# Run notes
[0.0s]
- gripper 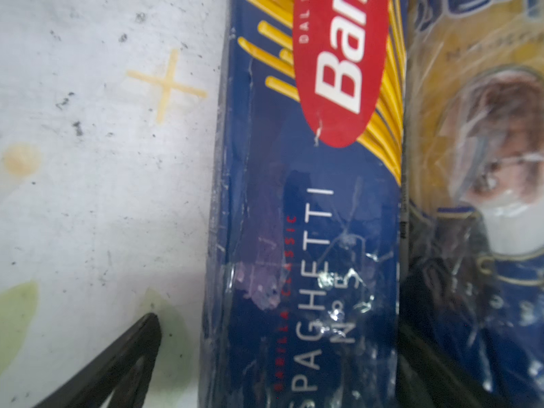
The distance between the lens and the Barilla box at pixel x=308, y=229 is 3 inches.
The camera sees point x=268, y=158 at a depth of 3 inches.
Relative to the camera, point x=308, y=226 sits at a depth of 3 inches.
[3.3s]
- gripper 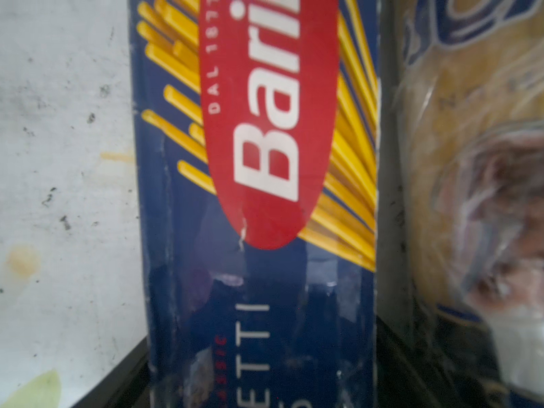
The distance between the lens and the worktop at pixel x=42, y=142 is 4 inches.
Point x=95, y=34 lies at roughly 4 inches from the camera.
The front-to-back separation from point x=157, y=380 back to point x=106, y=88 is 1 inch.
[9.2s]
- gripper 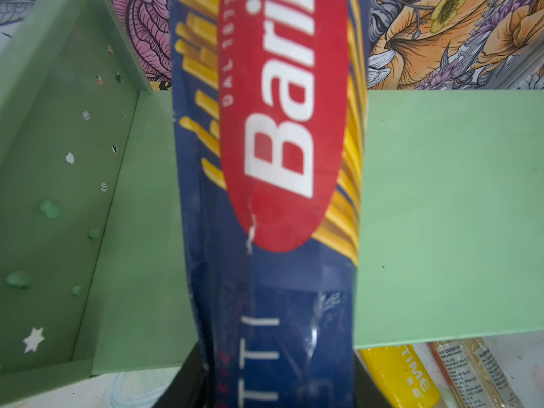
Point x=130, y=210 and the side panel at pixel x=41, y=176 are 2 inches apart.
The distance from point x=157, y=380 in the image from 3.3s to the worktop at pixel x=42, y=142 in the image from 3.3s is 4 inches.
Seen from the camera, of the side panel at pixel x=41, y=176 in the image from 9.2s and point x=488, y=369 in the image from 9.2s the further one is point x=488, y=369 in the image from 9.2s.
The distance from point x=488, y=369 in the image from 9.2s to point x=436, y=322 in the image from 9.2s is 13 inches.
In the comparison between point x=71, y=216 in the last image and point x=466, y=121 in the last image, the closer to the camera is point x=71, y=216 in the last image.
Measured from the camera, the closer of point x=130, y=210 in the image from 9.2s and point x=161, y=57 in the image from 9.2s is point x=130, y=210 in the image from 9.2s.
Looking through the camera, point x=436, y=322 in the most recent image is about 5 inches away.
